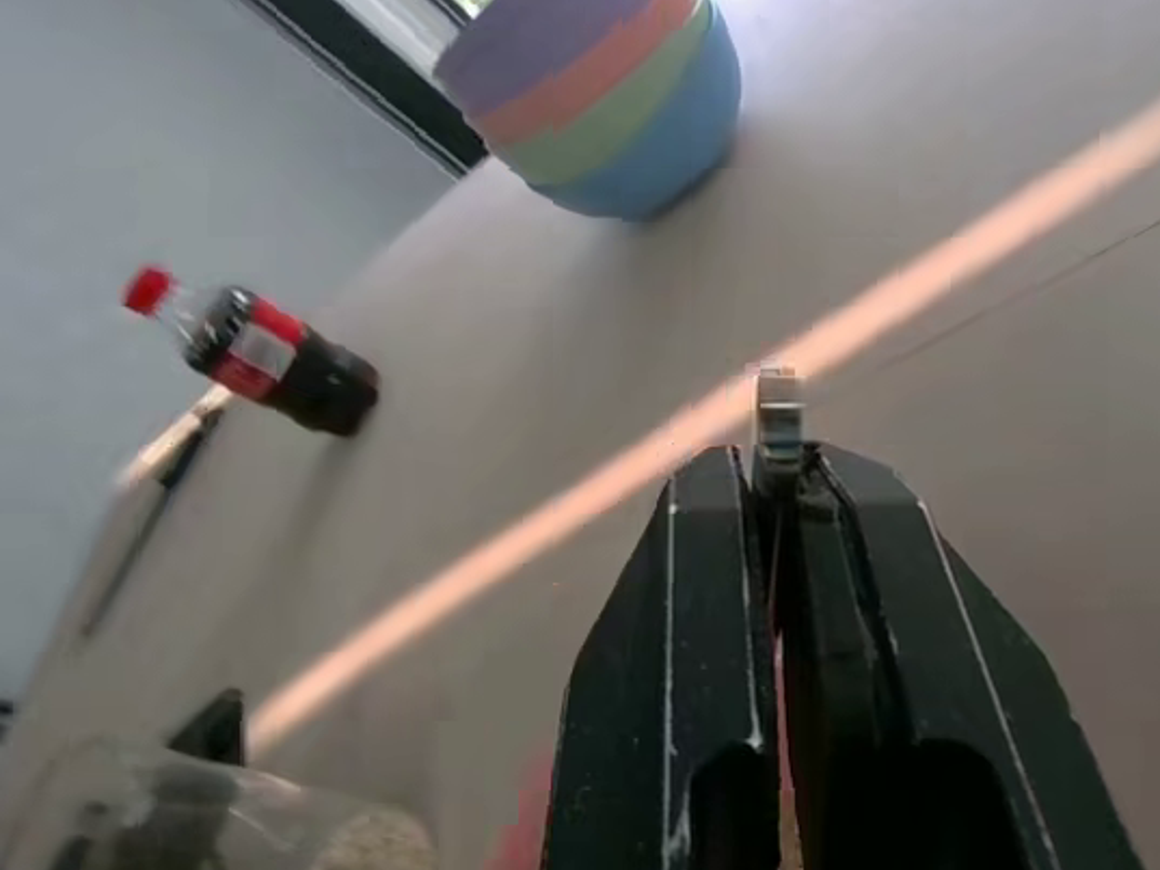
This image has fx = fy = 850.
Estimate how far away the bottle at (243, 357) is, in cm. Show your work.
True span ≈ 5.7 cm
Endpoints: (226, 388), (274, 305)
Span in pixels = √((274 − 226)² + (388 − 305)²) = 96 px
Depth = focal length × true span ÷ span in pixels = 850 × 5.7 ÷ 96 = 50.5 cm
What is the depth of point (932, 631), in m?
0.063
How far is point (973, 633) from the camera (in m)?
0.064
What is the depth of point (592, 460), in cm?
36.0
